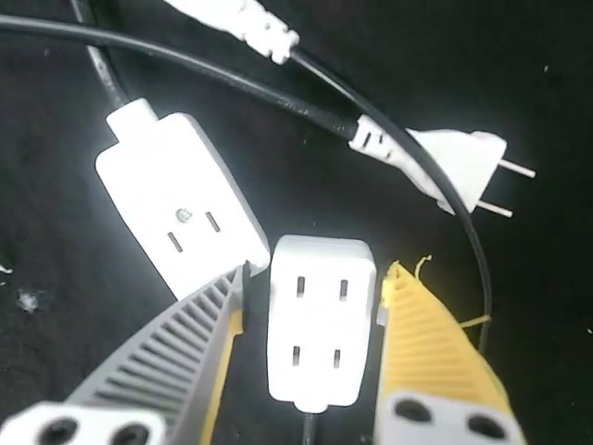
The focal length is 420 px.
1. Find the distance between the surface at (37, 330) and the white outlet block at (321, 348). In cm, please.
about 9.8cm
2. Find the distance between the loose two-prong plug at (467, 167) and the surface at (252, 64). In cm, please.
about 6.5cm
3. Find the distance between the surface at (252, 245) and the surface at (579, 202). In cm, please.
about 9.5cm
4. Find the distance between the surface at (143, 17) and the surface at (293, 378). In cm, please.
about 11.1cm
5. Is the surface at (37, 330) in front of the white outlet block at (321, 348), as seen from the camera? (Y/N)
N
